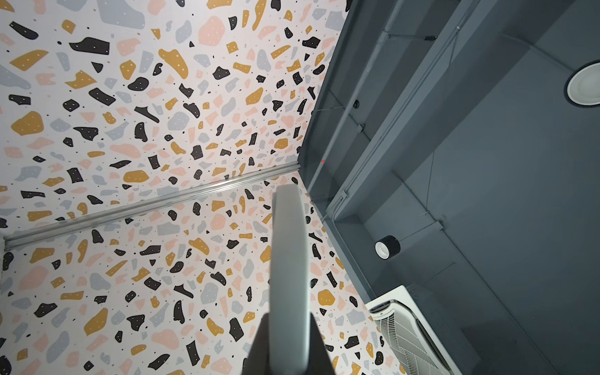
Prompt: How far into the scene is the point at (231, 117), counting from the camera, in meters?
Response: 0.715

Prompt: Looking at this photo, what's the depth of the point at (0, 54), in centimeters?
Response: 36.7

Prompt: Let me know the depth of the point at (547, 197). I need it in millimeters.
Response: 1957

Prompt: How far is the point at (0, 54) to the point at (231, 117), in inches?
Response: 17.7

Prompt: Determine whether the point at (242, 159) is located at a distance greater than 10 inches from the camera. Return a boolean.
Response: True

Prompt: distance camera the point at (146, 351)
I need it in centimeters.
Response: 59.4

